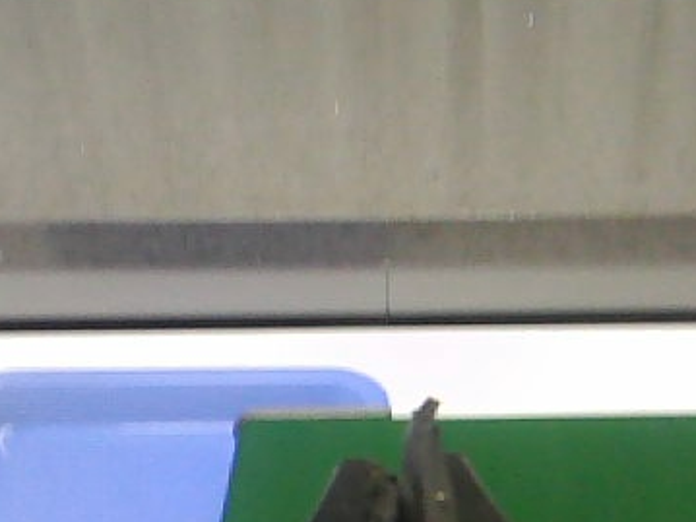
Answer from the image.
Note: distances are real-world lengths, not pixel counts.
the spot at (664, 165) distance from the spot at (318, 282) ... 25.1 cm
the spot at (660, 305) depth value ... 64.2 cm
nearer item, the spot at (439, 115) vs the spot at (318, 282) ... the spot at (318, 282)
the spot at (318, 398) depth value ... 57.1 cm
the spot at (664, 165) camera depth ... 65.1 cm
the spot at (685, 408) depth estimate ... 57.6 cm
